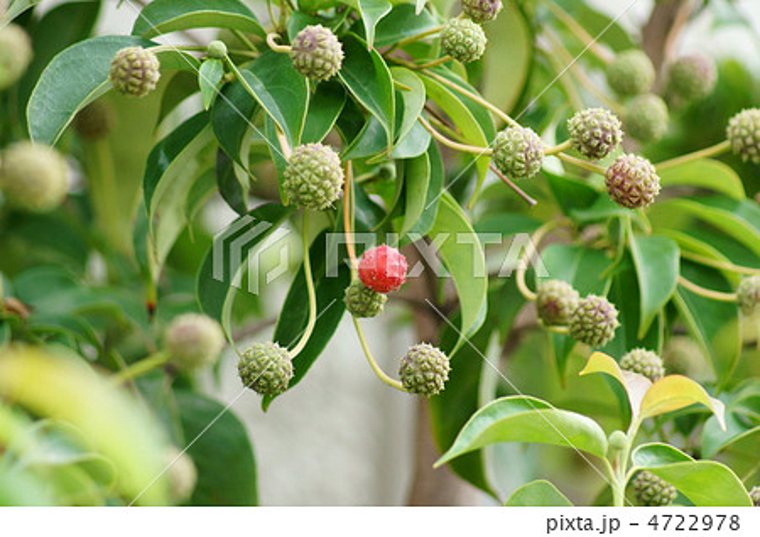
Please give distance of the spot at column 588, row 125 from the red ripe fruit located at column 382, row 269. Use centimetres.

8.3 centimetres

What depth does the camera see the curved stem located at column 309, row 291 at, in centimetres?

49.4 centimetres

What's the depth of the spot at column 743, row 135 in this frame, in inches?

22.3 inches

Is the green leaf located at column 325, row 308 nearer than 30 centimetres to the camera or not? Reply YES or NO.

NO

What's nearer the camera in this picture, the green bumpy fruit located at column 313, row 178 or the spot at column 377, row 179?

the green bumpy fruit located at column 313, row 178

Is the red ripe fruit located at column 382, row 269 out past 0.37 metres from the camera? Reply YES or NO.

YES

